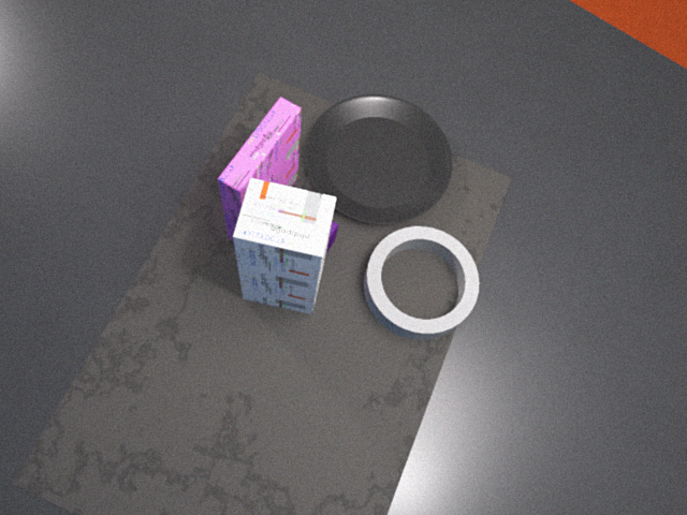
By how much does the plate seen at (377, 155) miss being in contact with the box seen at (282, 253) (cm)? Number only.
5.2
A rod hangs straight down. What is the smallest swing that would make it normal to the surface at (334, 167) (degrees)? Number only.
0
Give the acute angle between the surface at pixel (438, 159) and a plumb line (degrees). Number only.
68
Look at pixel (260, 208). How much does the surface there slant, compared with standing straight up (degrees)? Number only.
90
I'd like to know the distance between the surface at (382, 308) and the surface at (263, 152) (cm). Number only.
16.8
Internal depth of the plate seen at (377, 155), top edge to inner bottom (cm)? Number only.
0.8
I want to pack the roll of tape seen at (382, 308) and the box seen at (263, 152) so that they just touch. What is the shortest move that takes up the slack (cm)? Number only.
10.2
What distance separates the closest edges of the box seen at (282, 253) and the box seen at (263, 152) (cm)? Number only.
0.8
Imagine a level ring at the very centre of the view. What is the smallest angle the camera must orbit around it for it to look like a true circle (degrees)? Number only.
22
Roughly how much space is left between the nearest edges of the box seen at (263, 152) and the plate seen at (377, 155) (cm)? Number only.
1.0
